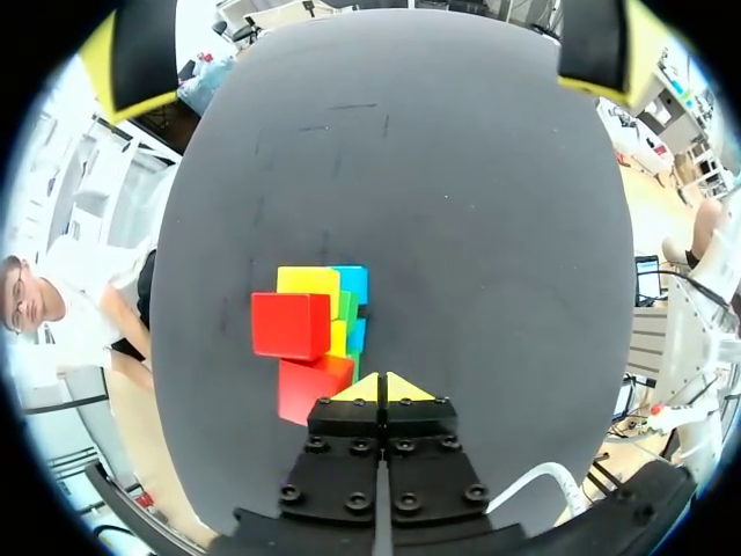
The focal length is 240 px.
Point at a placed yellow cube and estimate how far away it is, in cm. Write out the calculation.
Position in the image: (294, 278)
Edge pixels: (277, 290), (339, 293)
Size in the image = √((339 - 277)² + (293 - 290)²) = 62 px
True size ≈ 3.7 cm
Depth = focal length × true size / size in the image = 240 × 3.7 / 62 = 14.3 cm
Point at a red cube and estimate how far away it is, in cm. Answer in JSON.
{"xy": [290, 321], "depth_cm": 10.3}
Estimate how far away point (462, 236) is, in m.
0.21
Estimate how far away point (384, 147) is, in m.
0.23
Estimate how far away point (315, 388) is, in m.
0.10
